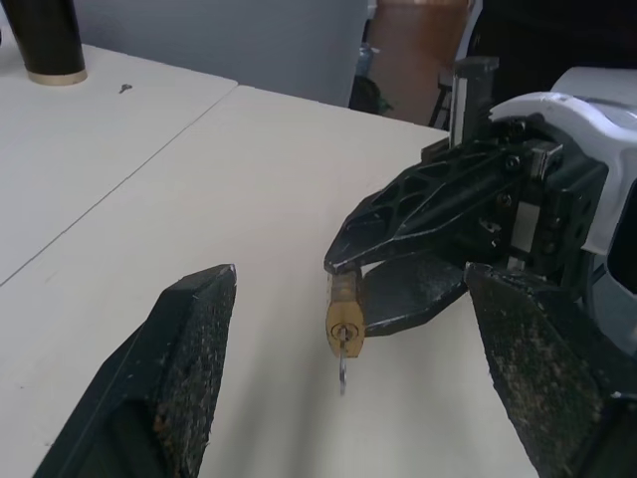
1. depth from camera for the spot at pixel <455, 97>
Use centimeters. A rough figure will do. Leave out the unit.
14
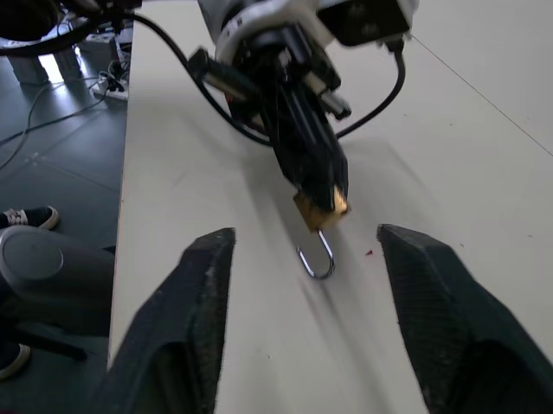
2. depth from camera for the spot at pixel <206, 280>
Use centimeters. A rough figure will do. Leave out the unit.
7
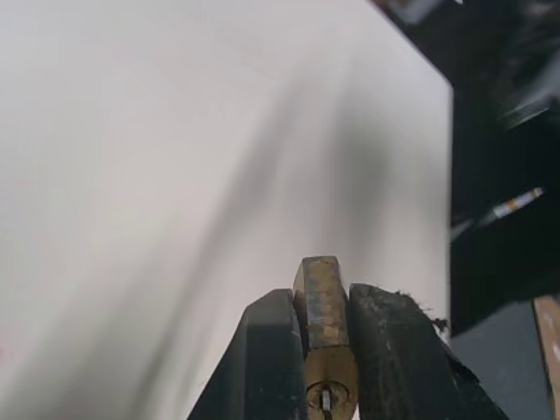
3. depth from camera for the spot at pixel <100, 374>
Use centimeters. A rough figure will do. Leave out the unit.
15
